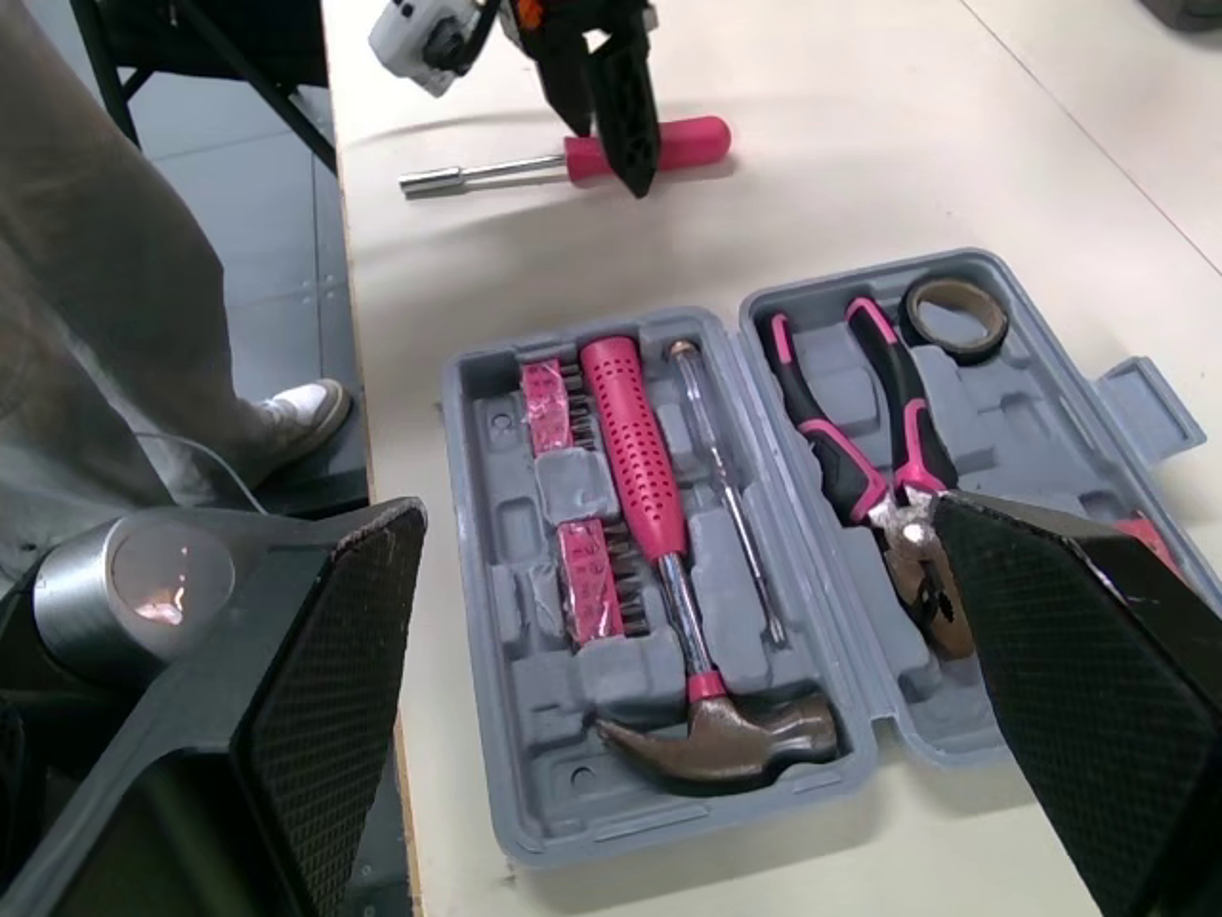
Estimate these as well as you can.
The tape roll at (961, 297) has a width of 4.3 centimeters.
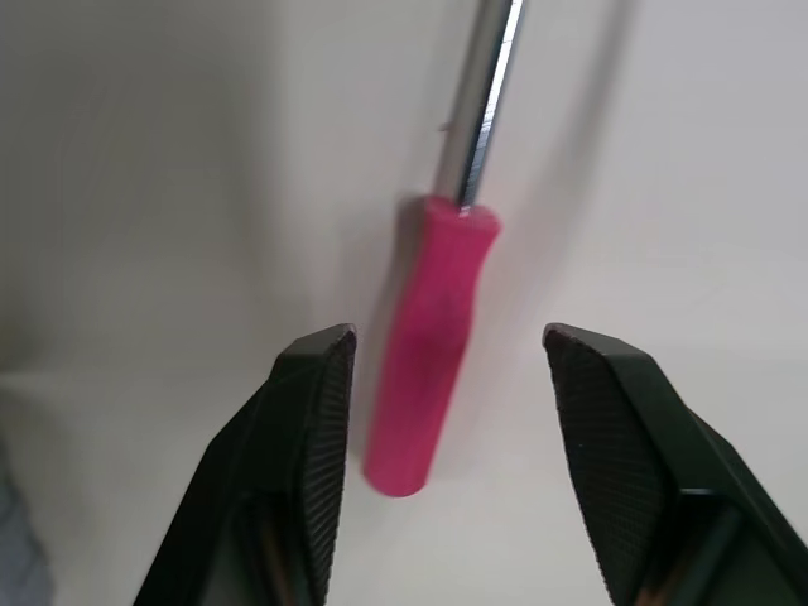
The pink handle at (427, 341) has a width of 1.9 centimeters.
